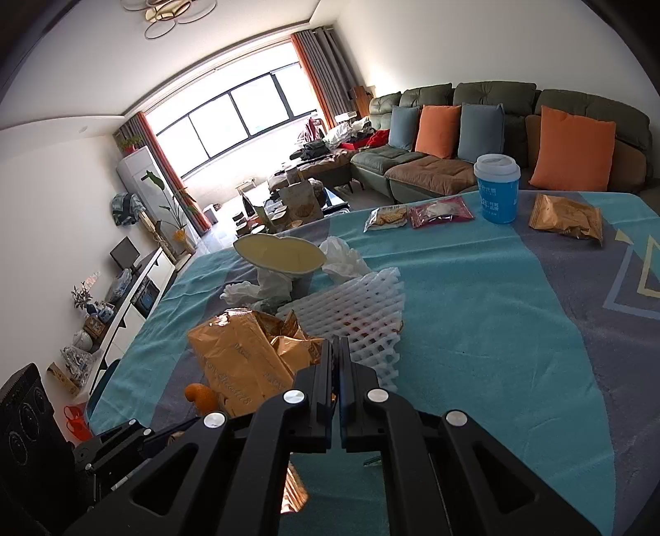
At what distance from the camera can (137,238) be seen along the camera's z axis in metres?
2.50

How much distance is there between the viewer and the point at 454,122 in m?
1.24

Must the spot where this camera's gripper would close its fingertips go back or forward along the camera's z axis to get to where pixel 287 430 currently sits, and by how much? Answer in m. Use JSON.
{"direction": "back", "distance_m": 0.063}

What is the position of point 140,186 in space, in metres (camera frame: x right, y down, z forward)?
(-2.536, -1.309, 2.441)

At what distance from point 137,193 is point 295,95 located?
11.393 ft

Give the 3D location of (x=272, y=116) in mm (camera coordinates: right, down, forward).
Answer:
(-1186, -3336, 4101)

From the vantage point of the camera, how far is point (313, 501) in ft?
0.39

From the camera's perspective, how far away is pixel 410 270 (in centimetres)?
25.3

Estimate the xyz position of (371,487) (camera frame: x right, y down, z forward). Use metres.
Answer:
(0.024, 0.124, 0.118)

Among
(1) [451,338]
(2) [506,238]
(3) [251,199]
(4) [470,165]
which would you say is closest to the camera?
(1) [451,338]

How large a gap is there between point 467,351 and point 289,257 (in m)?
0.18

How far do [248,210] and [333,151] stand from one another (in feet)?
5.01

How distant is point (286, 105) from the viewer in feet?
13.18

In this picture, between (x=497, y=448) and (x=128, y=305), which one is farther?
(x=128, y=305)

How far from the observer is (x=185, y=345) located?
29.0 cm

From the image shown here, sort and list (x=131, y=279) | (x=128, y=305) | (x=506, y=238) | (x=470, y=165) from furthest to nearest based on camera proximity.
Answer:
(x=131, y=279) → (x=128, y=305) → (x=470, y=165) → (x=506, y=238)

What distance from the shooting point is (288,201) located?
113.6cm

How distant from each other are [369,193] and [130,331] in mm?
2471

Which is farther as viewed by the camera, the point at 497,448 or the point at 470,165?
the point at 470,165

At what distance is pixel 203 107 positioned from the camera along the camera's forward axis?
3.55 m

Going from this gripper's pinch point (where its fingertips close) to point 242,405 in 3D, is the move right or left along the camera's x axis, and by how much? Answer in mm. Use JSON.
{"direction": "left", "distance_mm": 47}

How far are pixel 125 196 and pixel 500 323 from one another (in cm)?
358.0

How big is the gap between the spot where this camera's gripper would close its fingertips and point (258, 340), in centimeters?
4.3

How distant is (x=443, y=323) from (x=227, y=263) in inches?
14.76

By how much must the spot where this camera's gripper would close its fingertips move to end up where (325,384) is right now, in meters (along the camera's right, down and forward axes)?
(-0.004, 0.000, -0.041)

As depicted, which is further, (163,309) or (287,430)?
(163,309)

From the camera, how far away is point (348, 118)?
2916 millimetres
